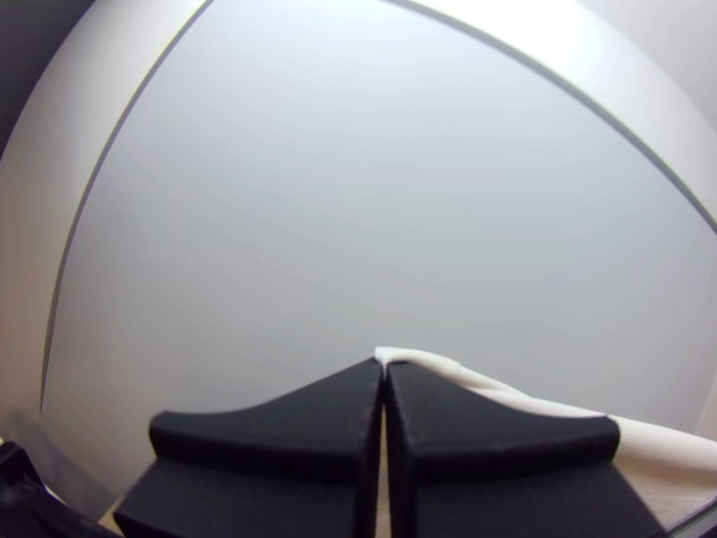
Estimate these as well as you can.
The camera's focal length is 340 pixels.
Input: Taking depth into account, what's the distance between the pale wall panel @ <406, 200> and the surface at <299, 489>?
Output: Somewhere around 59.1 centimetres.
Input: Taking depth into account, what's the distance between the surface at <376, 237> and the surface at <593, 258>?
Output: Somewhere around 46.4 centimetres.
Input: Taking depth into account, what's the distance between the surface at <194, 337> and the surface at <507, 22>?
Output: Somewhere around 98.5 centimetres.
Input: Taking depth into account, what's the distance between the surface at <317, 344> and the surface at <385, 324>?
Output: Somewhere around 12.6 centimetres.
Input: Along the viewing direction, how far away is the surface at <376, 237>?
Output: Roughly 59.9 centimetres from the viewpoint.
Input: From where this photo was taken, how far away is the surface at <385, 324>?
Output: Depth: 59.5 centimetres.
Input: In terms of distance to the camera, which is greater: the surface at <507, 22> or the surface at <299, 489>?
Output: The surface at <507, 22> is the more distant one.
